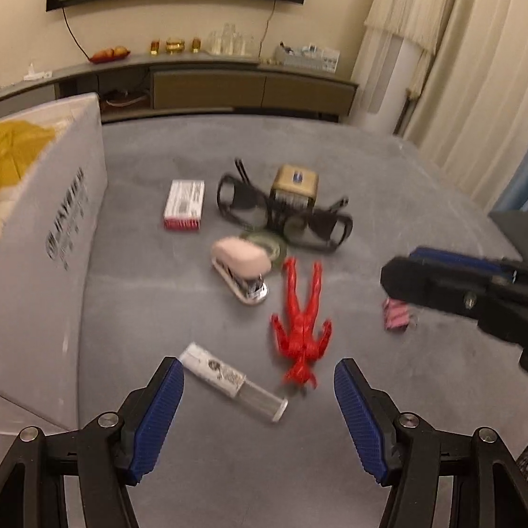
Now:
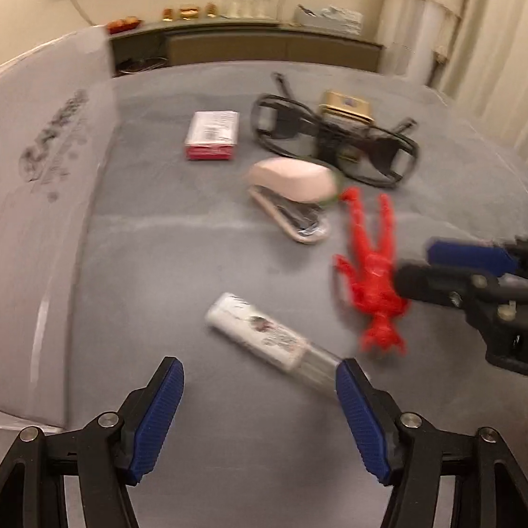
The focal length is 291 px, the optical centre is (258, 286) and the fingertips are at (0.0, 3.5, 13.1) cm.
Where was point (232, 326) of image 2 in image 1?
[196, 366]
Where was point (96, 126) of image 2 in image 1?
[91, 194]
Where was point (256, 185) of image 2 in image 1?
[216, 258]
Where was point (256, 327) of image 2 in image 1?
[212, 367]
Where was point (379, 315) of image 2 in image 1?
[299, 360]
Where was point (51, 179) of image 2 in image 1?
[63, 253]
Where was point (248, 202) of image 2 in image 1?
[211, 270]
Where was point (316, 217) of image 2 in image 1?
[259, 284]
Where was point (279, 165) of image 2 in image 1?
[231, 247]
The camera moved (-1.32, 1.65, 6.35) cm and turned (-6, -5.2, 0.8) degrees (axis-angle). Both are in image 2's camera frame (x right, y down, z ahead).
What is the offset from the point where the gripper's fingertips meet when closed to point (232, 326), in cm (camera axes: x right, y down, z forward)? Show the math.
Same point in image 1: (196, 366)
Lens distortion: small
With the camera's turn undone = (196, 366) rotated by (6, 5.2, -0.8) degrees = (225, 334)
Disparity in y = 334 - 326 = 8 px, too small to triangulate
Depth: about 13.3 cm
Right of the camera = (x - centre x) * depth / focal length = (232 - 258) * 13.3 / 291 = -1.2 cm
Down from the camera = (y - centre y) * depth / focal length = (326 - 286) * 13.3 / 291 = 1.8 cm
Offset = (right, down, depth) - fingertips = (-1.2, 1.8, 13.3) - (0.0, 3.5, 13.1) = (-1.2, -1.7, 0.2) cm
Would the fingertips close on that exact spot? maybe
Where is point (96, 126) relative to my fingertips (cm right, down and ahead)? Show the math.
Same point in image 1: (91, 194)
Lens distortion: too large to triangulate
Depth: about 18.5 cm
Right of the camera: about -13.4 cm
Down from the camera: about -13.3 cm
Offset = (right, down, depth) - fingertips = (-13.4, -13.3, 18.5) - (0.0, 3.5, 13.1) = (-13.4, -16.8, 5.4) cm
Would the fingertips close on that exact spot? no
